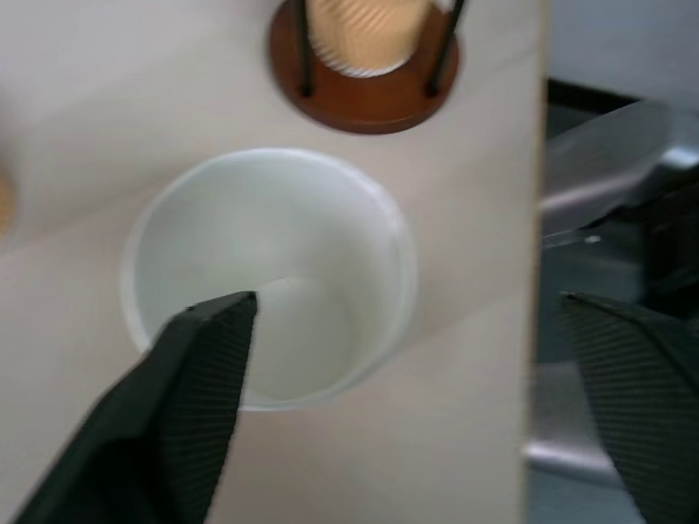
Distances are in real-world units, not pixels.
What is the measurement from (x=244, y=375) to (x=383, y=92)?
19.2 centimetres

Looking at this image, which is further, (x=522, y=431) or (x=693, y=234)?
(x=693, y=234)

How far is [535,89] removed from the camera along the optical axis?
261 mm

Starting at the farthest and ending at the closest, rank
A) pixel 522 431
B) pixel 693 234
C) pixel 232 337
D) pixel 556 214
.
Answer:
pixel 556 214, pixel 693 234, pixel 522 431, pixel 232 337

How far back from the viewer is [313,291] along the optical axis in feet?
0.685

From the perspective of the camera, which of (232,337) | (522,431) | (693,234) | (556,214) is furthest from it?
(556,214)

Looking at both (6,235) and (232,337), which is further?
(6,235)

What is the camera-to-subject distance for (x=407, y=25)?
219 millimetres

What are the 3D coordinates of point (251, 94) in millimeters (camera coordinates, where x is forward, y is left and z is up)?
(253, 53, 91)

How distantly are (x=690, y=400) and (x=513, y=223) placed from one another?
0.179m

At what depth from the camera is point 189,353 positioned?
6.9 centimetres

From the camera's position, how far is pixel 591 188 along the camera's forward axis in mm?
360

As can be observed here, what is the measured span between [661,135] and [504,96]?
6.11 inches

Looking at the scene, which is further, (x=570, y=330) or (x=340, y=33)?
(x=340, y=33)

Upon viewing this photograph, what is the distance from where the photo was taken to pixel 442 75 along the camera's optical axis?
0.783 ft

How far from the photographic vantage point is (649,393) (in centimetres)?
7.2

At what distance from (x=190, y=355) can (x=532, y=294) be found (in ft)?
0.633

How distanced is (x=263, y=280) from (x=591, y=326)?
142 mm

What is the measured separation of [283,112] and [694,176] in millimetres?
287

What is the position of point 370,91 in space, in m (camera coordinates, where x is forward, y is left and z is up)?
(0.247, -0.011, 0.091)

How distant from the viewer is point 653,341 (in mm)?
72

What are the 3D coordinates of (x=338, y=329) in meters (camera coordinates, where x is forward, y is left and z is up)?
(0.204, 0.005, -0.030)

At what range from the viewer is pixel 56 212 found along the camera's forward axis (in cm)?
22.6
